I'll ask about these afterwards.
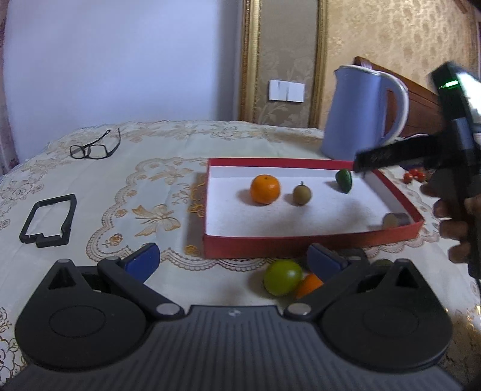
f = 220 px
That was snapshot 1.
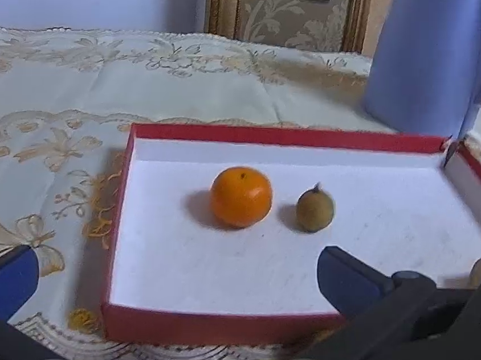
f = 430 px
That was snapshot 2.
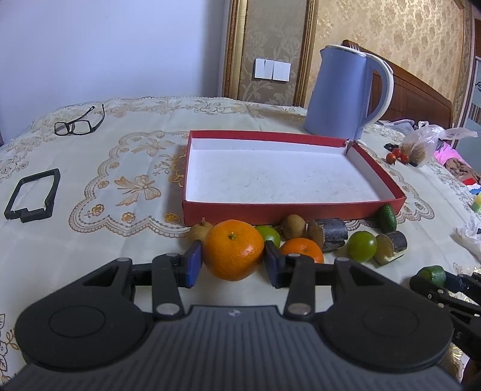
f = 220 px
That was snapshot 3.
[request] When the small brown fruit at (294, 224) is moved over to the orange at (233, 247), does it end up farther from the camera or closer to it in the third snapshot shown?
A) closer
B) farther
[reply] A
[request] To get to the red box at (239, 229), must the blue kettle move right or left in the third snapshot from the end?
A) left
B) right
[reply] A
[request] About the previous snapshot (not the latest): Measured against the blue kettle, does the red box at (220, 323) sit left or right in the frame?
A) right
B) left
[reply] B
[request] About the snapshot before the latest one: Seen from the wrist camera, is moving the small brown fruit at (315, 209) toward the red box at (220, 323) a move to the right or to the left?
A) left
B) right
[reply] A
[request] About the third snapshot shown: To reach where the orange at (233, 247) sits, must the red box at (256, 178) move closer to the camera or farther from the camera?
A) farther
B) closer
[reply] B
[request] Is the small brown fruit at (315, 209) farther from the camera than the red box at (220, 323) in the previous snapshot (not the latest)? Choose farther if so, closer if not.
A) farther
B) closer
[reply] A
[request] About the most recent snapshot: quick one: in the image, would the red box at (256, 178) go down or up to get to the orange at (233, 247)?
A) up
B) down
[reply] B
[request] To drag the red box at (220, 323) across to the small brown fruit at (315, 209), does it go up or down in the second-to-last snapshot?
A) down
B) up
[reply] B
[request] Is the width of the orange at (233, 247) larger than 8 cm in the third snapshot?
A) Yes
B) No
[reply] B
